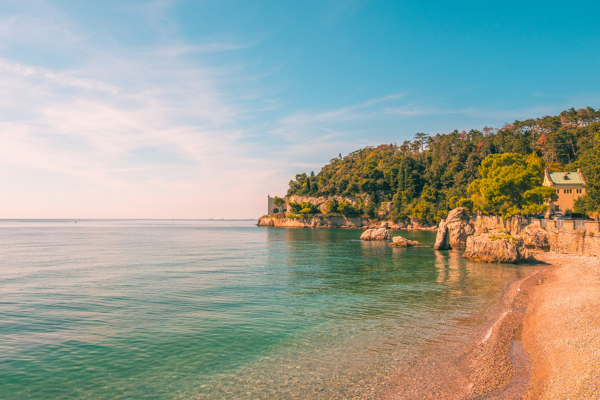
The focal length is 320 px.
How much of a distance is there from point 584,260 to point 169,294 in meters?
41.1

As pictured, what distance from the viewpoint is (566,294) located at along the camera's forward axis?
851 inches

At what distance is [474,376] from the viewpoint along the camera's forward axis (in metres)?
11.5

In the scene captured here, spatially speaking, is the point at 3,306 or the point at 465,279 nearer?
the point at 3,306

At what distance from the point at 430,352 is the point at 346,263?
3061 centimetres

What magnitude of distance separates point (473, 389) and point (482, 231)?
2902 inches

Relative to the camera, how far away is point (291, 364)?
1280 centimetres

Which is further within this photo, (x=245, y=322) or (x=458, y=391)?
(x=245, y=322)

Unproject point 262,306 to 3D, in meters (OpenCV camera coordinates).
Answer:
(-2.51, 7.19, 21.70)

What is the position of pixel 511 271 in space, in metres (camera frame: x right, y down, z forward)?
(22.58, 7.63, 34.25)

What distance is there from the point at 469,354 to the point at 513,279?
68.4 feet

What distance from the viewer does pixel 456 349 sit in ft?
45.7

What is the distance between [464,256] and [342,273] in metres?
21.2

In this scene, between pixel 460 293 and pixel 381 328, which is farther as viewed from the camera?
pixel 460 293

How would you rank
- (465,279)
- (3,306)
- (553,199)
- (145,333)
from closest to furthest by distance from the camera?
(145,333) → (3,306) → (465,279) → (553,199)

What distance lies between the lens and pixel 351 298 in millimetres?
23766

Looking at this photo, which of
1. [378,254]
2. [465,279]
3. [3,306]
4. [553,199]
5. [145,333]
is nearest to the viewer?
[145,333]

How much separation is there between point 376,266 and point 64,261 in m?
41.7

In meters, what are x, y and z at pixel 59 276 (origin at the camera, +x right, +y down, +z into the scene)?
(-24.42, 7.78, 32.66)

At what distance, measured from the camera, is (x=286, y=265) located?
138 ft

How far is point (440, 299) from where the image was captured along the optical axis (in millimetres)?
22984

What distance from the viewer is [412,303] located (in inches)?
872

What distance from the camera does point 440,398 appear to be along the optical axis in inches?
399
